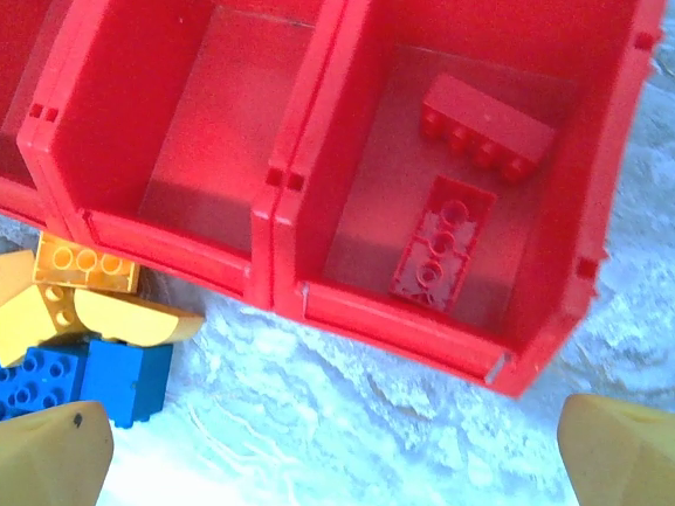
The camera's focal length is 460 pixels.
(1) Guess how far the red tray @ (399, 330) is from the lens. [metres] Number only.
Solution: 0.206
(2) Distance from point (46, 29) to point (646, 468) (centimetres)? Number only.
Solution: 38.5
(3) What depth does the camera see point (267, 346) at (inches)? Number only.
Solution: 10.1
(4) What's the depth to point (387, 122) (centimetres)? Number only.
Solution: 25.8
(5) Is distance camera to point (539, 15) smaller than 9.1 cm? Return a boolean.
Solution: False
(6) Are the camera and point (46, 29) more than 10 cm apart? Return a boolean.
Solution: True
